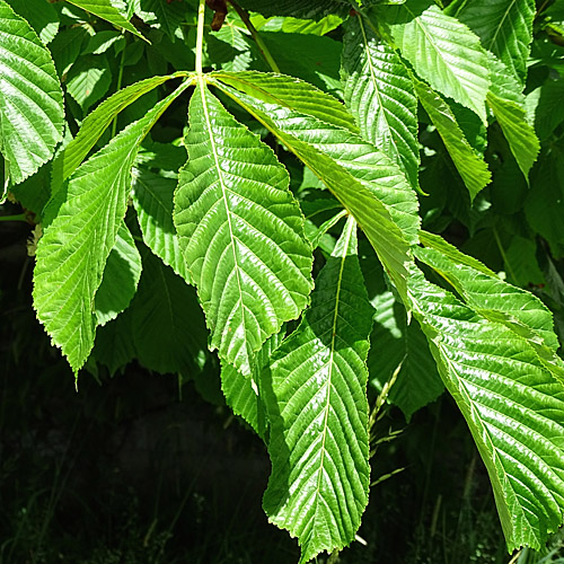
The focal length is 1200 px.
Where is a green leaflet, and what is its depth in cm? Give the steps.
Location: (322, 411)
Endpoints: (308, 560), (349, 221)
Apparent size = √((349 − 308)² + (560 − 221)²) = 341 px
Actual size ≈ 17.0 cm
Distance from the camera = focal length × actual size / apparent size = 1200 × 17.0 / 341 = 59.8 cm
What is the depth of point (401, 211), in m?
0.598
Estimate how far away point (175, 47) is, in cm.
77.7
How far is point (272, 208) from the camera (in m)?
0.543
